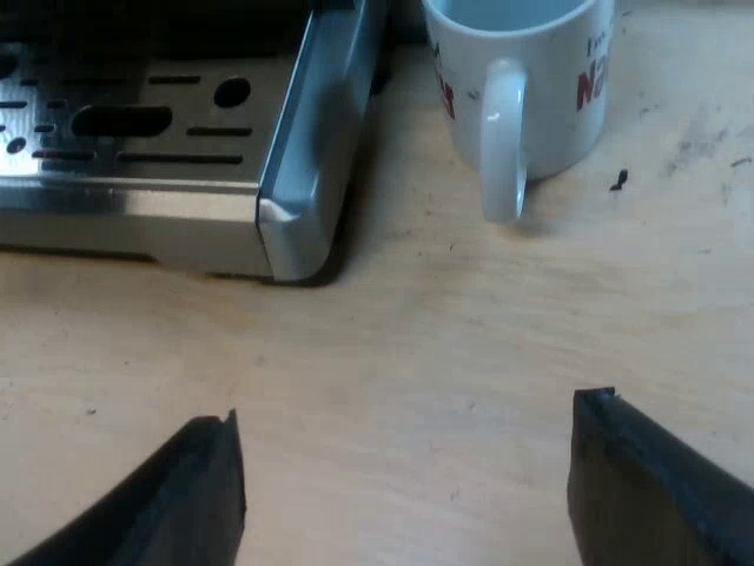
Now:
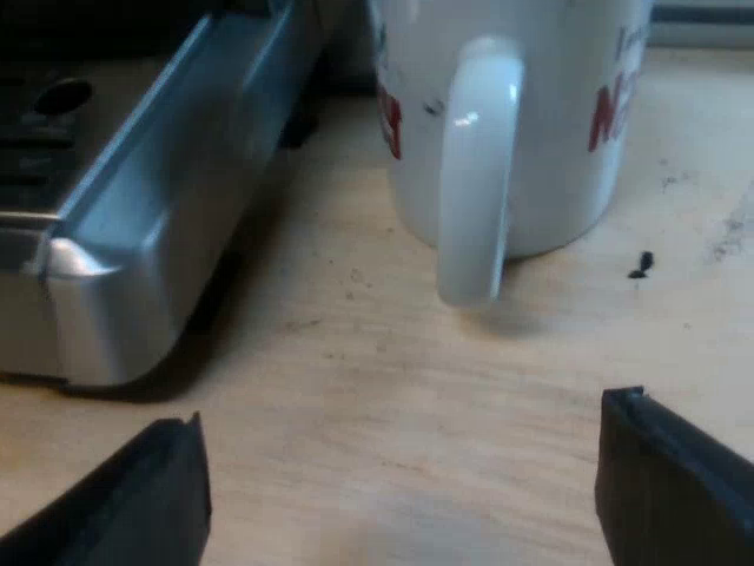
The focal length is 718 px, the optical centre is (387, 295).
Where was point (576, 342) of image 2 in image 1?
[574, 237]
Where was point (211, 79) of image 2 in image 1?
[328, 72]
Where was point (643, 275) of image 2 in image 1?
[620, 187]
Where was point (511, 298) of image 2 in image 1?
[534, 209]
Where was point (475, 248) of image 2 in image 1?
[508, 195]
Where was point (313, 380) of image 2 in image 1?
[410, 269]
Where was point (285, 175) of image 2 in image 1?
[373, 119]
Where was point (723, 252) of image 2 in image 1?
[675, 168]
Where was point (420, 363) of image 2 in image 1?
[476, 256]
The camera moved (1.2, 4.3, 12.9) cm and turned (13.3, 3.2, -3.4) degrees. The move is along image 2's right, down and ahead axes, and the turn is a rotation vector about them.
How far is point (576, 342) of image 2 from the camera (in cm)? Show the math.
Match in image 1: (574, 237)
Lens distortion: small
Corrected for the turn = (574, 237) rotated by (-13.3, -3.2, 3.4) degrees = (531, 414)
Parallax in y = 414 - 342 = 72 px
Pixels from centre = 414 - 295 = 119 px
Depth = (focal length * move down - pixels from centre * move ahead) / parallax = (718 * 4.3 - 119 * 12.9) / 72 = (3087.4 - 1535.1) / 72 = 1552.3 / 72 = 21.6 cm
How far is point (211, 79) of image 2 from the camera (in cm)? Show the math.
Match in image 1: (328, 72)
Lens distortion: small
Corrected for the turn = (328, 72) rotated by (-13.3, -3.2, 3.4) degrees = (299, 240)
Parallax in y = 240 - 79 = 161 px
Pixels from centre = 240 - 295 = -55 px
Depth = (focal length * move down - pixels from centre * move ahead) / parallax = (718 * 4.3 - (-55) * 12.9) / 161 = (3087.4 - (-709.5)) / 161 = 3796.9 / 161 = 23.6 cm
